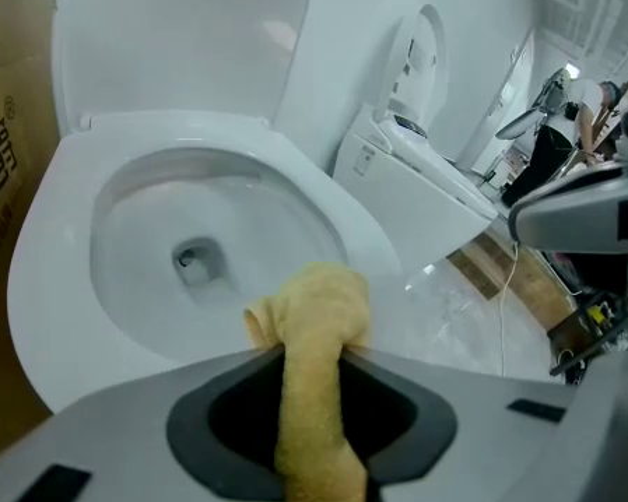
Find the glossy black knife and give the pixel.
not in frame

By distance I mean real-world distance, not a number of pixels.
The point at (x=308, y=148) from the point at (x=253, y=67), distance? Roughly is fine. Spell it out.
fifty-five centimetres

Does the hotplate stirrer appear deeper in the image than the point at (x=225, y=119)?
not in the image

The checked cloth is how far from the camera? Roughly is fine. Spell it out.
no checked cloth in this image

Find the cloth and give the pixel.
(x=311, y=385)

